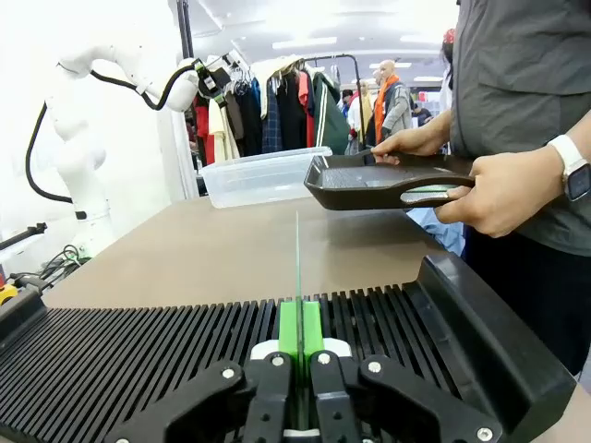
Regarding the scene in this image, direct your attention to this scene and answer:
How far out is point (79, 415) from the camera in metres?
0.162

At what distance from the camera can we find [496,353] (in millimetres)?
150

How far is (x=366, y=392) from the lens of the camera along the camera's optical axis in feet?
0.320

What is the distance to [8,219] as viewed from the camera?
6.433 feet

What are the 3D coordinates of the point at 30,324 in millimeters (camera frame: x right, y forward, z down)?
(-297, 279, 107)

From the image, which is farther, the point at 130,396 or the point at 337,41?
the point at 337,41

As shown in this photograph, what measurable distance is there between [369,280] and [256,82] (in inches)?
75.39

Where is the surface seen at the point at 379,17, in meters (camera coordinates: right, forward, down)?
(1.185, 4.000, -3.014)

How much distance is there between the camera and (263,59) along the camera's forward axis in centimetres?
575.8

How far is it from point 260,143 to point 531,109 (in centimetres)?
180.0

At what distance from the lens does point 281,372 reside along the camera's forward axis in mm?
103

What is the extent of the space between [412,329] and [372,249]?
0.658ft

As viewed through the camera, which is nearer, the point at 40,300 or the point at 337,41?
the point at 40,300

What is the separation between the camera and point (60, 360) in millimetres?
222

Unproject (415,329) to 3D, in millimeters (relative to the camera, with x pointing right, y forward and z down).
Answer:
(86, 223, 72)

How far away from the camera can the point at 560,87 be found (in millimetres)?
276

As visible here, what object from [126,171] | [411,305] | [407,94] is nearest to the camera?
[411,305]

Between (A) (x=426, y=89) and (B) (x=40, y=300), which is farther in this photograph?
(A) (x=426, y=89)

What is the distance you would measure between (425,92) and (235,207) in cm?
773.6

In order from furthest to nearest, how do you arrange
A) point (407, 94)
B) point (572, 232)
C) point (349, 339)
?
point (407, 94), point (572, 232), point (349, 339)

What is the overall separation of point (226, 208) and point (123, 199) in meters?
1.436

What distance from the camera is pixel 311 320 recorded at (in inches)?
5.36

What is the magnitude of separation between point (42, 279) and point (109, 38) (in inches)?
29.84
